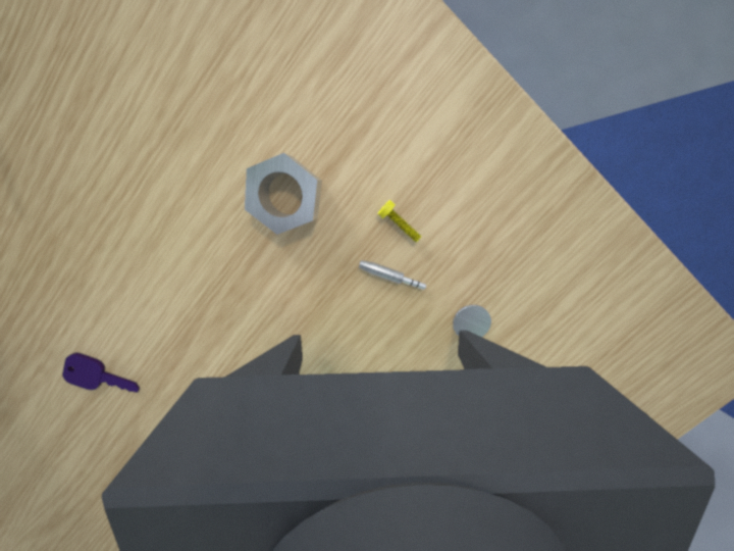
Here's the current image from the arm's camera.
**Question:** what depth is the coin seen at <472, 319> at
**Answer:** About 17.8 centimetres.

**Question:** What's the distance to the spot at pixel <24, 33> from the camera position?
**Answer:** About 14.1 centimetres.

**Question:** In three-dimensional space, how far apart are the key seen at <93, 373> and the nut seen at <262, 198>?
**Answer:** About 15.2 centimetres.

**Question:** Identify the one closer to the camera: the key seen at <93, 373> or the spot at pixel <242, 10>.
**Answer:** The spot at pixel <242, 10>.

